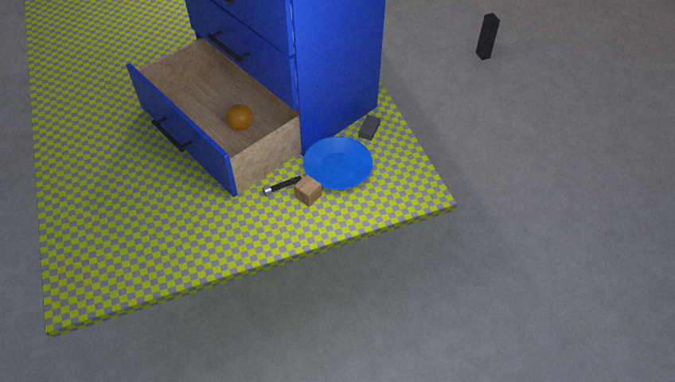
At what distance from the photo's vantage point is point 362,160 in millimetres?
1408

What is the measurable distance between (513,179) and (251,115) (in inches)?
46.22

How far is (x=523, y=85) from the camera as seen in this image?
8.248 feet

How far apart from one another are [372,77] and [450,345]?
88.1 centimetres

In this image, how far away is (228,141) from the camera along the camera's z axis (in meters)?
1.45

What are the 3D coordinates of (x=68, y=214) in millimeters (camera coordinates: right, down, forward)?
(-624, 54, 1319)

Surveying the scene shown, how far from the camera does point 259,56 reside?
50.45 inches

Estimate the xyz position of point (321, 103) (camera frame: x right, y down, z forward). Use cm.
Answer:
(-3.7, -20.8, 134.6)

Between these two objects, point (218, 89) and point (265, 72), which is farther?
point (218, 89)

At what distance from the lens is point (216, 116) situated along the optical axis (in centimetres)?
150.3

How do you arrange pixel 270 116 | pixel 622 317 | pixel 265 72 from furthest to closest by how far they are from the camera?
pixel 622 317, pixel 270 116, pixel 265 72

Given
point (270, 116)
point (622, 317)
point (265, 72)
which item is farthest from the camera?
point (622, 317)

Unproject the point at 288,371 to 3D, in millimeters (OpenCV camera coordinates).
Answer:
(-148, 546, 1726)

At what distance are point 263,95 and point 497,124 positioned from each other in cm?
119.1

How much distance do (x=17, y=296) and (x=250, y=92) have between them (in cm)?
107.1

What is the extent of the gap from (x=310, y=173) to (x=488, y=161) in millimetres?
1095

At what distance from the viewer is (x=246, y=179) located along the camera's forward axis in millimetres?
1336

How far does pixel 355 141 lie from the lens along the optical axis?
1.43 metres

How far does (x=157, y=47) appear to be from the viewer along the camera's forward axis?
5.551ft

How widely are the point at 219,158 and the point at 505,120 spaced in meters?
1.49

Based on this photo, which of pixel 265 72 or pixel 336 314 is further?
pixel 336 314

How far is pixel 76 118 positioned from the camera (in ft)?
4.95

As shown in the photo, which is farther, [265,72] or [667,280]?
[667,280]
